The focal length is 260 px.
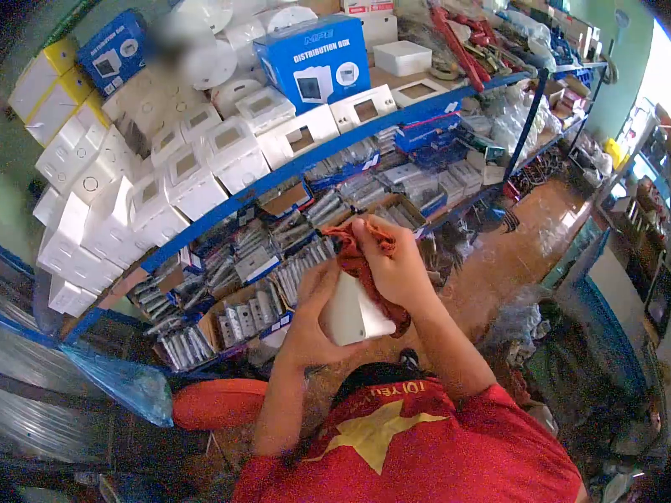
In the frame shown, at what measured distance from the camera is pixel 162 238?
1.082 feet

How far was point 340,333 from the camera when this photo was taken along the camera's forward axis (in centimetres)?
29.9

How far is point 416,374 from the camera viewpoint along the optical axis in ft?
1.770

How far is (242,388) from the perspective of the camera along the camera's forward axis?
2.298 ft

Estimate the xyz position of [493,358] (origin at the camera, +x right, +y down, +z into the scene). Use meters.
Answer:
(0.705, 0.478, 0.922)

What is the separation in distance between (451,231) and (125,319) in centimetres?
159.0

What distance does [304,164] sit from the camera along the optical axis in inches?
15.10

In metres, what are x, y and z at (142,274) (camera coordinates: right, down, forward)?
(-0.654, 0.078, 0.693)

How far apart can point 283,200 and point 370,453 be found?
73.1 centimetres

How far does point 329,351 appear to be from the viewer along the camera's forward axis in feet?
0.972

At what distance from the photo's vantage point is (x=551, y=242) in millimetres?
1468

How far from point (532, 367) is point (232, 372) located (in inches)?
47.91

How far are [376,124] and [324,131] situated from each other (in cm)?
10.1

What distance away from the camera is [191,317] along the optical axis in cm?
78.2

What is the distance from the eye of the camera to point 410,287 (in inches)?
11.20

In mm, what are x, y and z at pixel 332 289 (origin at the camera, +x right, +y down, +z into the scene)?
(-3, 46, 312)

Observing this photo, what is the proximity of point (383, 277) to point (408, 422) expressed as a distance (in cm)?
22.5
